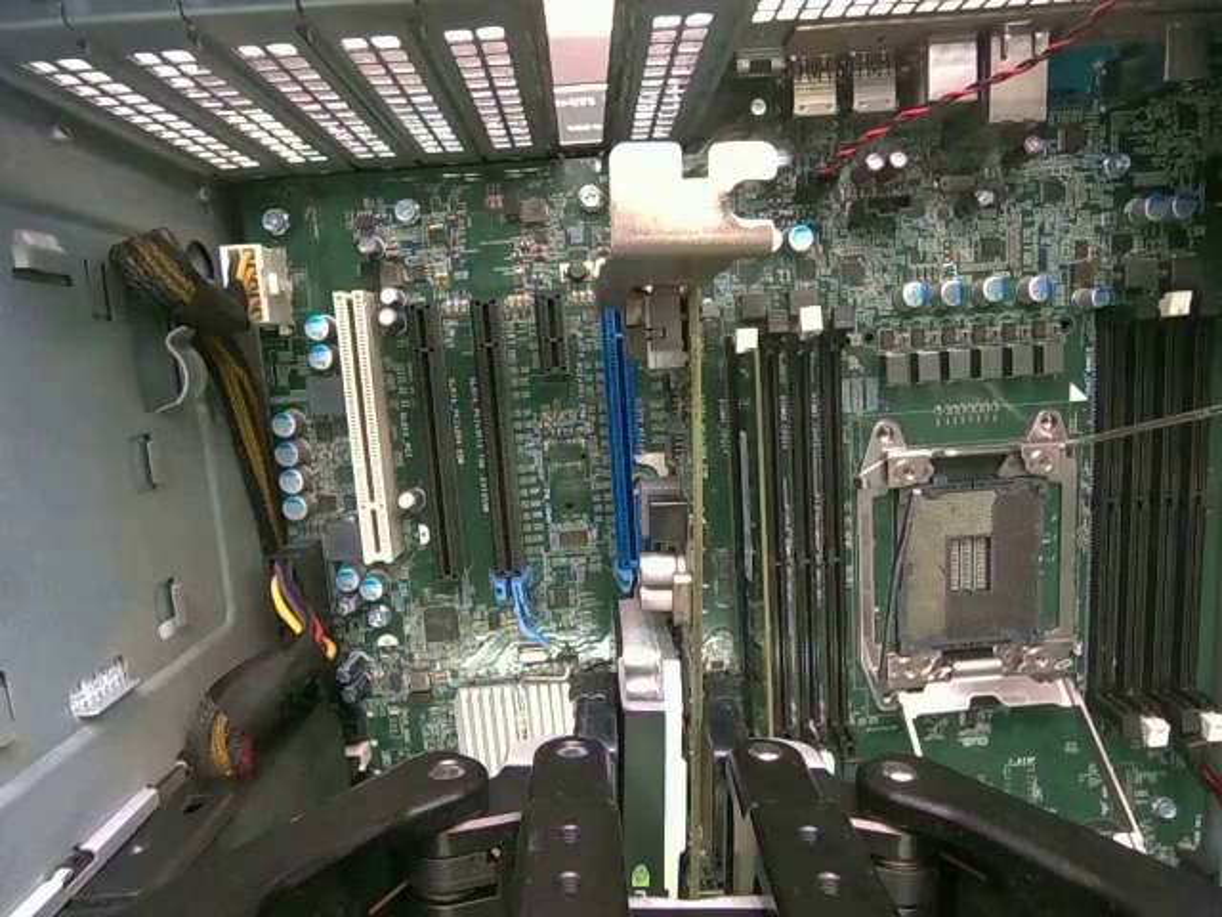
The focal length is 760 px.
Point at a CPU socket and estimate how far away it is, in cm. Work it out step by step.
Pixel: (965, 526)
Opposite edges: (963, 448), (972, 691)
Apparent size = sqrt((972 - 963)^2 + (691 - 448)^2) = 243 px
True size: about 8.3 cm
Depth = focal length * true size / apparent size = 760 * 8.3 / 243 = 26.0 cm
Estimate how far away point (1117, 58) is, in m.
0.228
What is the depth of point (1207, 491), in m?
0.257
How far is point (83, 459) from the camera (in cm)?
16.7
